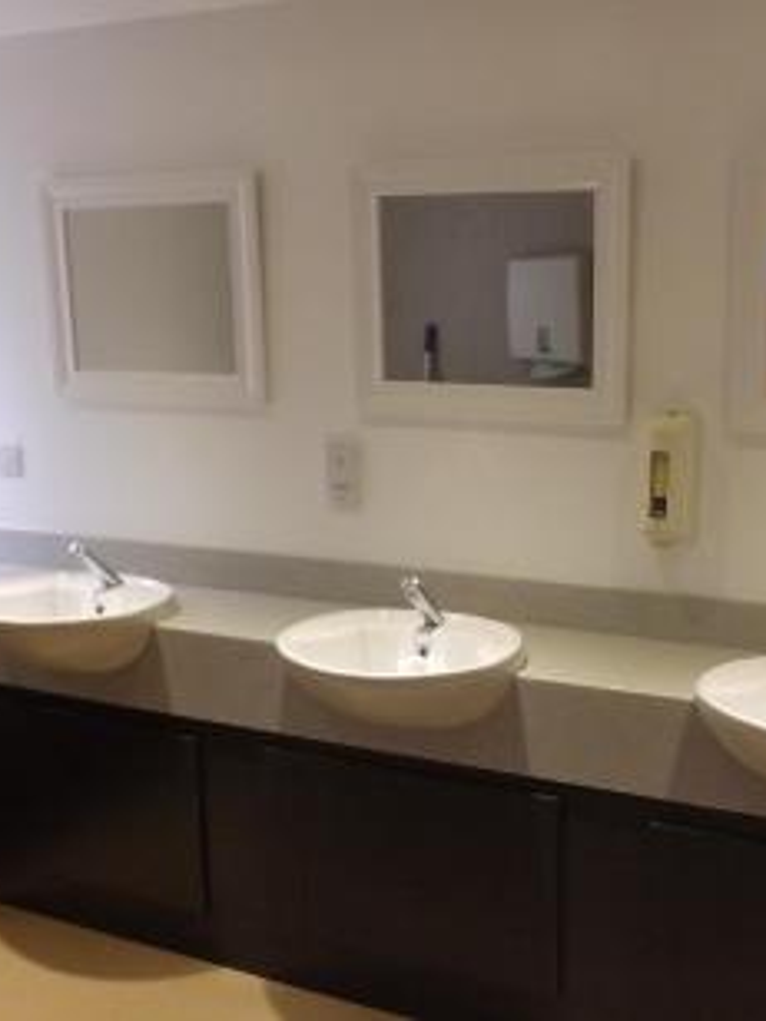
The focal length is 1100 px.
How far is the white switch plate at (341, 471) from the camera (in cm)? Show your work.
Edge pixels: (343, 435), (343, 508)
Physical size ≈ 17.3 cm
Size in the image = 508 - 435 = 73 px
Depth = focal length × physical size / size in the image = 1100 × 17.3 / 73 = 260.7 cm
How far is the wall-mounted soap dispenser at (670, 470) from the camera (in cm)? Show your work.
Edge pixels: (672, 410), (667, 546)
Physical size ≈ 27.6 cm
Size in the image = √((672 - 667)² + (546 - 410)²) = 136 px
Depth = focal length × physical size / size in the image = 1100 × 27.6 / 136 = 223.2 cm
